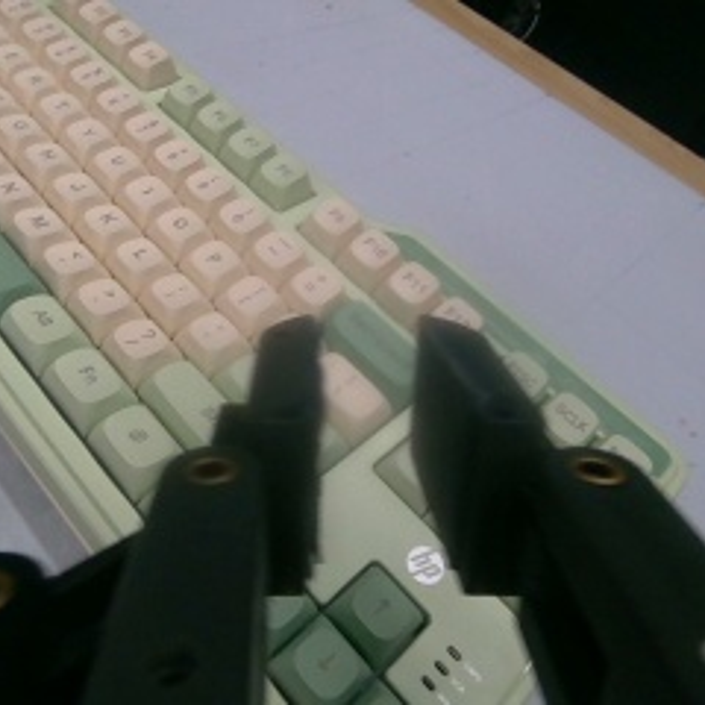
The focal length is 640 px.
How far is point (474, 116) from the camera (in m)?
0.376
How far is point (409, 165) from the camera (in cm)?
32.7
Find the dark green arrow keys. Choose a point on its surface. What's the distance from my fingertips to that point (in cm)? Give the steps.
Where the fingertips would meet: pixel (366, 389), depth ≈ 11.2 cm
Dark green arrow keys: pixel (342, 624), depth ≈ 15.0 cm
Ahead = object depth − fingertip depth = 15.0 − 11.2 = 3.8 cm
Right of the fingertips ≈ -0.3 cm
Down from the fingertips ≈ 5.8 cm
Distance = √(ahead² + right² + down²) = √(3.8² + (-0.3)² + 5.8²) = 6.9 cm
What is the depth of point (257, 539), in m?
0.062
